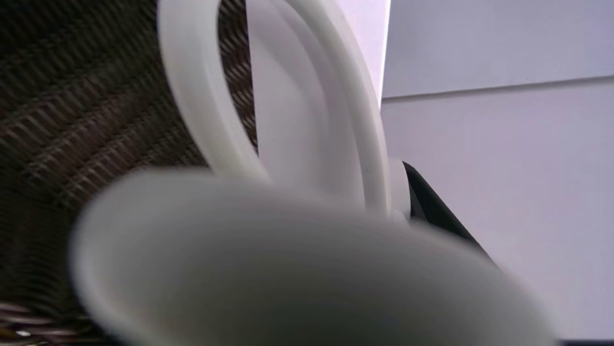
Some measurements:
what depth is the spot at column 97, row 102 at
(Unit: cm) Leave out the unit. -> 19.5
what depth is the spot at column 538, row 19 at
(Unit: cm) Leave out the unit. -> 40.2
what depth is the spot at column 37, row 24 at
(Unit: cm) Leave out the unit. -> 17.1
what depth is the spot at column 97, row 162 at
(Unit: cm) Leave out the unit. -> 19.5
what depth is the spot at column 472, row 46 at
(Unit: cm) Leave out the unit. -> 42.7
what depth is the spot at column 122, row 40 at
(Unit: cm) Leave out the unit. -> 20.3
